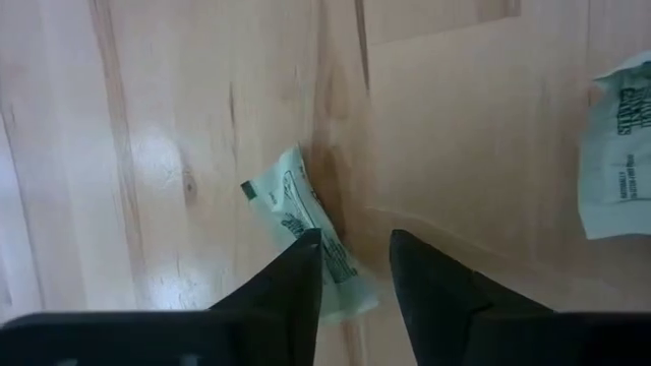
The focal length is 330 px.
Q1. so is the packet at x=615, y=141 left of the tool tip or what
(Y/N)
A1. N

